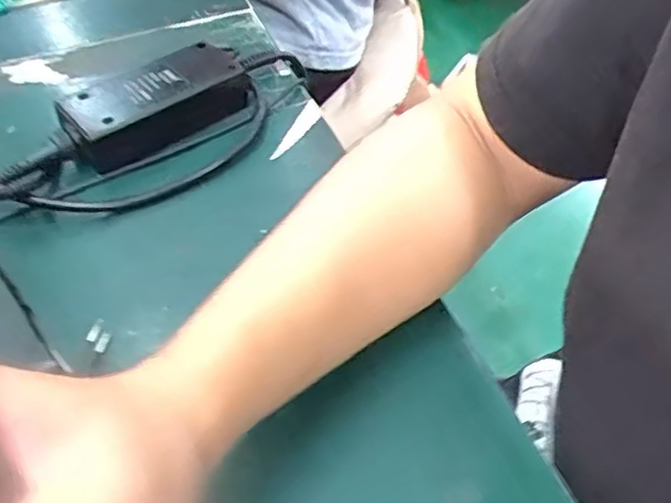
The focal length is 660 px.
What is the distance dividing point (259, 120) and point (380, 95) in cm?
54.4

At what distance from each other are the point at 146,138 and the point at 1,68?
0.161 meters

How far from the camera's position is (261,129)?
44.6 centimetres

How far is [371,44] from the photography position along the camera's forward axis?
920mm

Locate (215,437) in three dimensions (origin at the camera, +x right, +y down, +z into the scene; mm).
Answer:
(-41, 63, 224)

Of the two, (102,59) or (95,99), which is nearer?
(95,99)

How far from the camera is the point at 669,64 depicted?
0.242m

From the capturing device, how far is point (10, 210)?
0.386 m

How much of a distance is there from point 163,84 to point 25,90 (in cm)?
11.8

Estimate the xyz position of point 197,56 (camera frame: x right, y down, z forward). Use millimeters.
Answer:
(-94, -134, 449)

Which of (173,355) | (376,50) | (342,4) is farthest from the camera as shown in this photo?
(376,50)

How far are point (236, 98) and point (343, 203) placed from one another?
185 mm

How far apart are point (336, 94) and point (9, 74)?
487 millimetres

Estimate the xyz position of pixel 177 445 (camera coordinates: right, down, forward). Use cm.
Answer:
(-4.5, 5.5, 18.5)

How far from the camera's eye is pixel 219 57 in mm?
455

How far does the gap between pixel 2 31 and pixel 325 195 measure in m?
0.394

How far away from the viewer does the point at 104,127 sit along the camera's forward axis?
1.320ft

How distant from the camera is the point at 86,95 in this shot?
0.418m

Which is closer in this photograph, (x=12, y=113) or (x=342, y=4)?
(x=12, y=113)

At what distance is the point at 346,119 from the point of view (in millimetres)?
941

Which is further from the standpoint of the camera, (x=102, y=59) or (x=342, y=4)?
(x=342, y=4)

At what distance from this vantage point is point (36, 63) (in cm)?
49.0

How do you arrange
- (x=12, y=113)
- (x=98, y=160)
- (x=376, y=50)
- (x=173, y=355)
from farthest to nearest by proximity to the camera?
1. (x=376, y=50)
2. (x=12, y=113)
3. (x=98, y=160)
4. (x=173, y=355)
